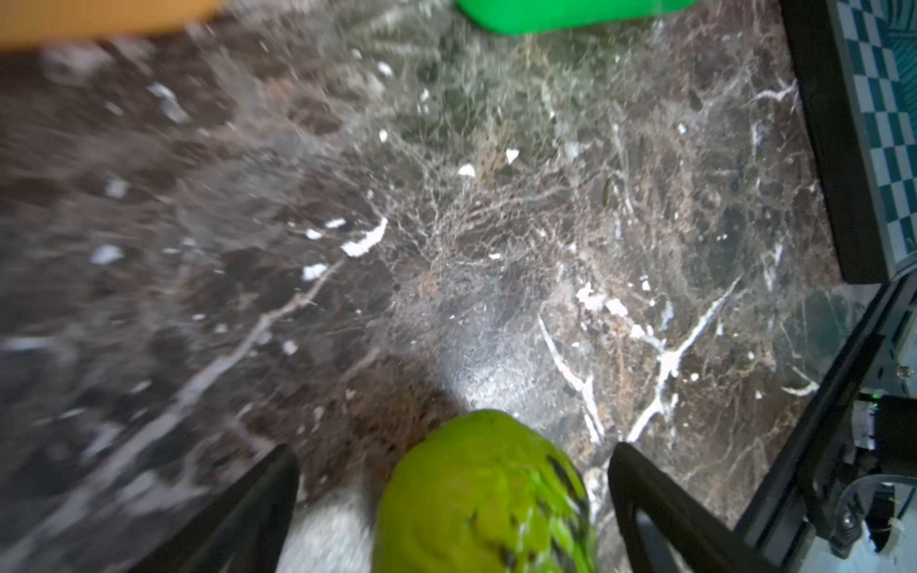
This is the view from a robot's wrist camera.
To point right at the yellow tub at (81, 22), I need to shift 0.104 metres left and 0.107 metres up.
The remaining forward travel before the fingers are even with the yellow tub at (81, 22) is 0.049 metres.
